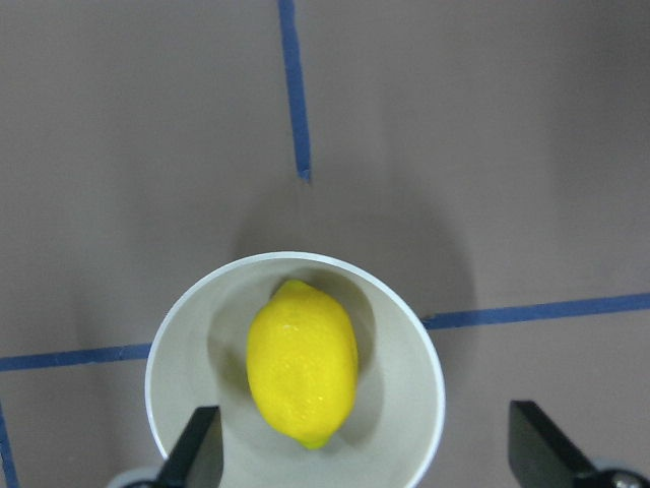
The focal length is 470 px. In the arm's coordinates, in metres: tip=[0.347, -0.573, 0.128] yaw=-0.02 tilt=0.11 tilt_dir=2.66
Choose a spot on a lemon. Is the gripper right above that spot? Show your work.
Lemon: at (301, 348)
Going straight down, the gripper lands at: (368, 325)
Error right in the image ≈ -0.033 m
Error up in the image ≈ 0.000 m
Image right, in the arm's axes = (cos(yaw), sin(yaw)) = (cos(-0.02), sin(-0.02)) = (1.000, -0.020)
Image up, in the arm's axes = (-sin(yaw), cos(yaw)) = (0.020, 1.000)
Move = error right × image right + error up × image up = -0.033 × (1.000, -0.020) + 0.000 × (0.020, 1.000) = (-0.033, 0.001) m
Goal = tip + move = (0.347, -0.573) + (-0.033, 0.001) = (0.314, -0.572) m
Length of the move = √((-0.033)² + 0.001²) = 0.033 m
Lined up (within 0.02 m)? 0.033 ≥ 0.02, so no
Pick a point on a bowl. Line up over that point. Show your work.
Bowl: at (384, 446)
Going straight down, the gripper lands at: (368, 325)
Error right in the image ≈ 0.008 m
Error up in the image ≈ -0.066 m
Image right, in the arm's axes = (cos(yaw), sin(yaw)) = (cos(-0.02), sin(-0.02)) = (1.000, -0.020)
Image up, in the arm's axes = (-sin(yaw), cos(yaw)) = (0.020, 1.000)
Move = error right × image right + error up × image up = 0.008 × (1.000, -0.020) + (-0.066) × (0.020, 1.000) = (0.007, -0.066) m
Goal = tip + move = (0.347, -0.573) + (0.007, -0.066) = (0.354, -0.639) m
Length of the move = √(0.007² + (-0.066)²) = 0.066 m
Already lined up (within 0.02 m)? 0.066 ≥ 0.02, so no
